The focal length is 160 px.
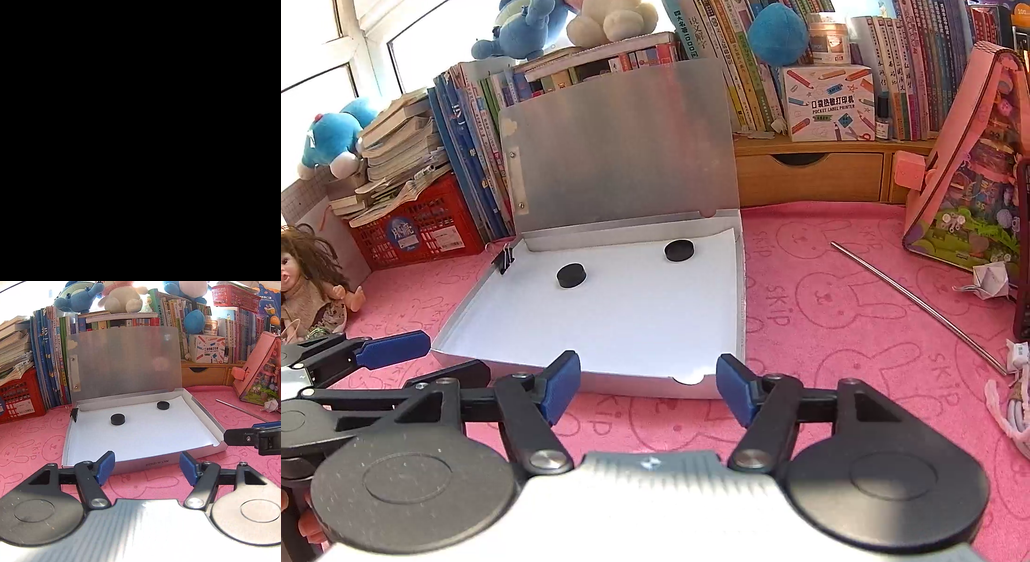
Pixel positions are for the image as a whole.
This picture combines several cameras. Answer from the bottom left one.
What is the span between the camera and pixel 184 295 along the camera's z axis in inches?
15.98

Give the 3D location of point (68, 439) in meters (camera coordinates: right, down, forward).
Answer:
(-0.133, 0.034, 0.277)

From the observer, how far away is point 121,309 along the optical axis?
387 mm

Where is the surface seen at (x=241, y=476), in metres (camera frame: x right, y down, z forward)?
(0.057, 0.032, 0.075)

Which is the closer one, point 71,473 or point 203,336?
point 71,473

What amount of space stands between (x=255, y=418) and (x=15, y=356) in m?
0.663

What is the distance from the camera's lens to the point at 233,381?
0.519 metres

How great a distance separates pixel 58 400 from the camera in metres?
0.428

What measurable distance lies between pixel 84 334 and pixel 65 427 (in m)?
0.247

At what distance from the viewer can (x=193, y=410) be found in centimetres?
39.5

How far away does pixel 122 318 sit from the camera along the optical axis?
0.377 metres

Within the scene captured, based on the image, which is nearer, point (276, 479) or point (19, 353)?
point (276, 479)

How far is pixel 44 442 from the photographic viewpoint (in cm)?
31.7

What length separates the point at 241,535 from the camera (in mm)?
36

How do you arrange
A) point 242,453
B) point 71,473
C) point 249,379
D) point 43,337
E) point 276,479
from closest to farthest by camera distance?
point 71,473
point 276,479
point 242,453
point 43,337
point 249,379

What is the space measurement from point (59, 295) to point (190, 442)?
572 millimetres

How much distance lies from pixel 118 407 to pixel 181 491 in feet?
0.896

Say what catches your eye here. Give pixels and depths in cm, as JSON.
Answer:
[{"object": "flat silver box", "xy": [161, 464], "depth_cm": 25.5}, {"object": "black binder clip", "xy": [75, 415], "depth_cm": 34.7}]
